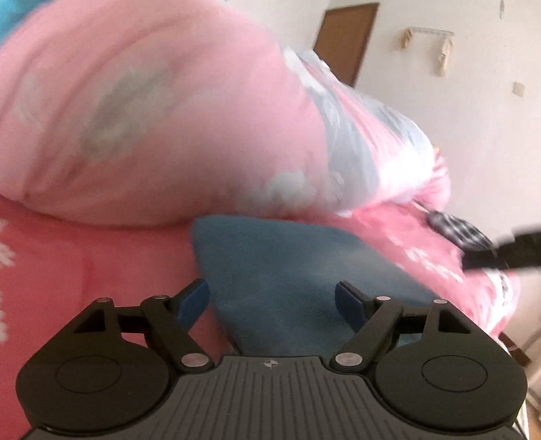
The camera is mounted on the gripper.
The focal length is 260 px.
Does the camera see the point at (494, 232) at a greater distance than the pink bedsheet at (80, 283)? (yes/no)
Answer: Yes
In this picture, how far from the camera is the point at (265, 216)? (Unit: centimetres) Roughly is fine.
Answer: 33 centimetres
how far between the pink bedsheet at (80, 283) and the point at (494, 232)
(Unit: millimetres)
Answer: 1610 millimetres
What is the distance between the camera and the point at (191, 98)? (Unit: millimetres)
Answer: 229 millimetres
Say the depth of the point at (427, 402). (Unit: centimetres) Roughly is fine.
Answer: 4 centimetres
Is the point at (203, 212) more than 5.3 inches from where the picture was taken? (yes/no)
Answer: Yes
